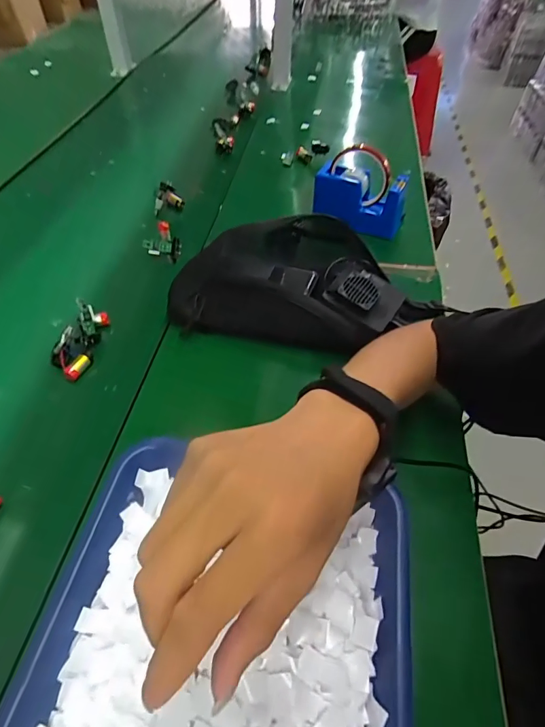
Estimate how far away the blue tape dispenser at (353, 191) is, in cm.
62.5
